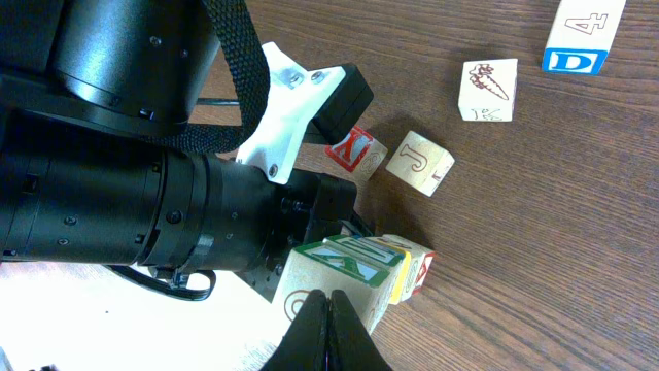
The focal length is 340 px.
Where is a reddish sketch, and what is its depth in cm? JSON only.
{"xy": [481, 78], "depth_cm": 20.5}
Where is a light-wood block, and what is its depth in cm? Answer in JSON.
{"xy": [422, 161], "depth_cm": 21.4}
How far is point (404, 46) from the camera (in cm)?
26.6
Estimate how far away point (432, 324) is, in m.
0.22
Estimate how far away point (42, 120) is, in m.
0.11
